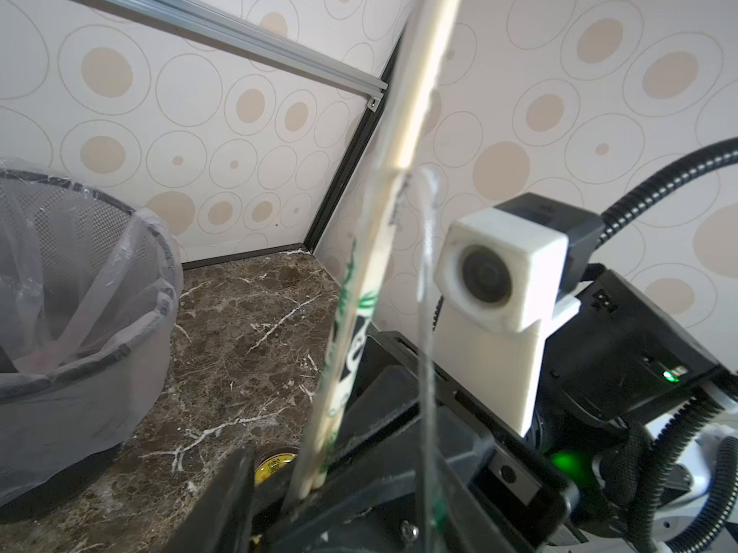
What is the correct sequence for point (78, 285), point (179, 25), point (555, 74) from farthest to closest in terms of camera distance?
point (555, 74) > point (179, 25) > point (78, 285)

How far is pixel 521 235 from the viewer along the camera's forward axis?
107 mm

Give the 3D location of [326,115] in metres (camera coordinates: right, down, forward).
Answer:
(-0.098, -0.333, 0.718)

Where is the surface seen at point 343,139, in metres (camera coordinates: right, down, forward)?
(-0.067, -0.319, 0.815)

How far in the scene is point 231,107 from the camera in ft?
1.80

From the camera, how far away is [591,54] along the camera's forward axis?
0.59 metres

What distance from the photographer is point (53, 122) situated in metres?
0.38

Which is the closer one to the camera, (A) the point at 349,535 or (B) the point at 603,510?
(A) the point at 349,535

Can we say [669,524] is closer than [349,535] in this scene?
No

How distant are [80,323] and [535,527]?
0.43m

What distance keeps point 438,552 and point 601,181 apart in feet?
2.24

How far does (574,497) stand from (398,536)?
6.5 cm

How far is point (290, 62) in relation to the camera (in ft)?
1.76

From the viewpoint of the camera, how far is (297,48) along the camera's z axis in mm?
530

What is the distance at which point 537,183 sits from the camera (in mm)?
662

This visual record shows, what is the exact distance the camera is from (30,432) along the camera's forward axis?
0.664ft

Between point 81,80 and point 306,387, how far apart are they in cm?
54.6

